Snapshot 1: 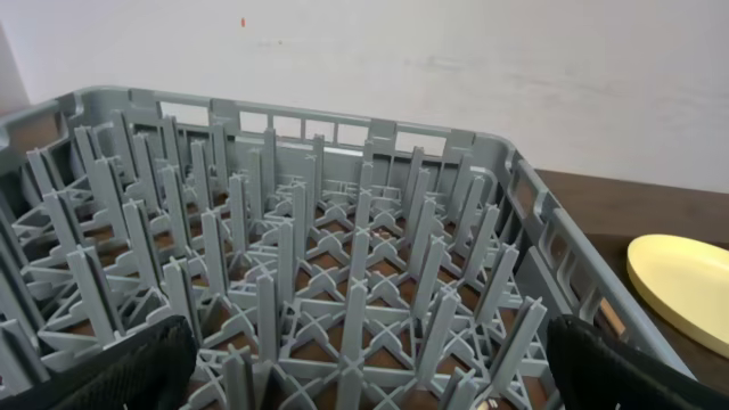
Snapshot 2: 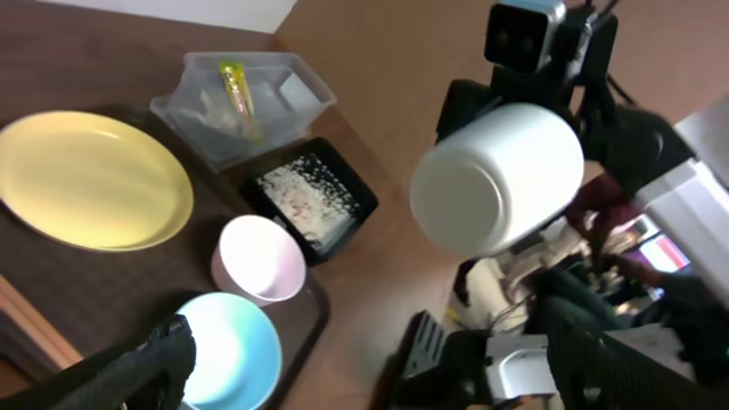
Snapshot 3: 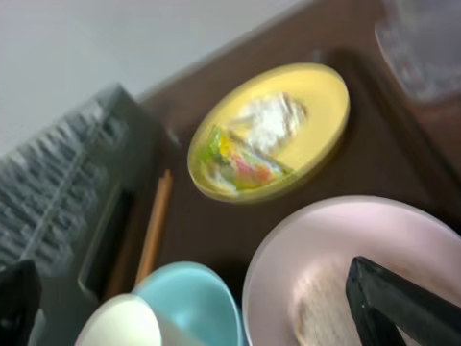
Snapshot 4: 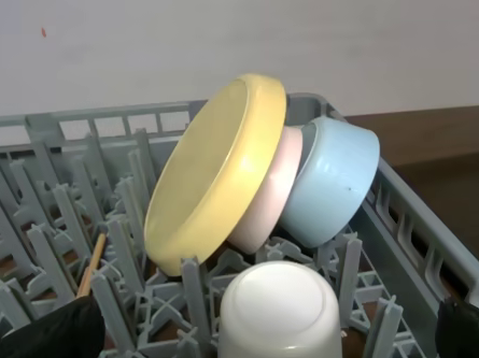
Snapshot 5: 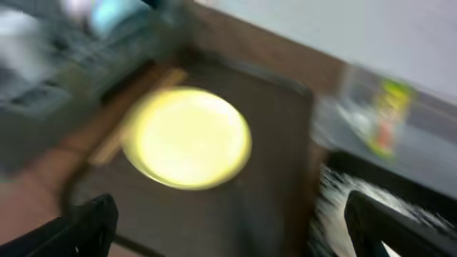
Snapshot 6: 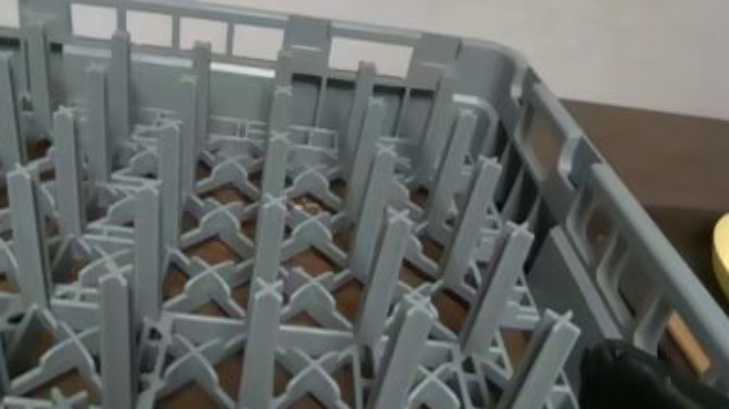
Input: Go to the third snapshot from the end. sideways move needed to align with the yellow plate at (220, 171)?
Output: 1.1 inches to the left.
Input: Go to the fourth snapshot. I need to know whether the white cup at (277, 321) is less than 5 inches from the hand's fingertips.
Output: Yep.
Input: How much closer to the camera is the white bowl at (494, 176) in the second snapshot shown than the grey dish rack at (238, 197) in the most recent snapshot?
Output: 9.3 inches.
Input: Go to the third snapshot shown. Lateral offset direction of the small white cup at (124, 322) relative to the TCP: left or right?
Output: Left.
